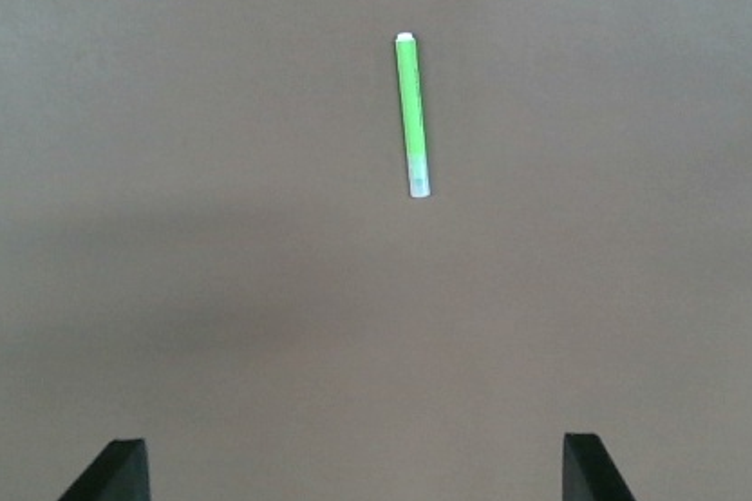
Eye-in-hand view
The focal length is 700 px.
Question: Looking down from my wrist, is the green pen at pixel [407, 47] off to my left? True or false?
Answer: false

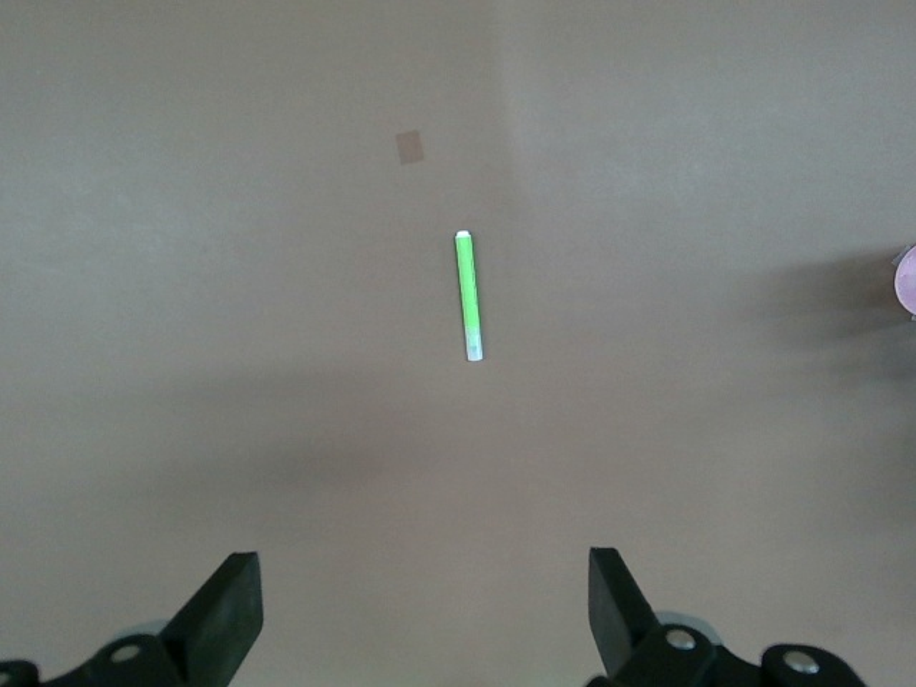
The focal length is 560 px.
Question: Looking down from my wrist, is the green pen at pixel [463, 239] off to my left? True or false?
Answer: false

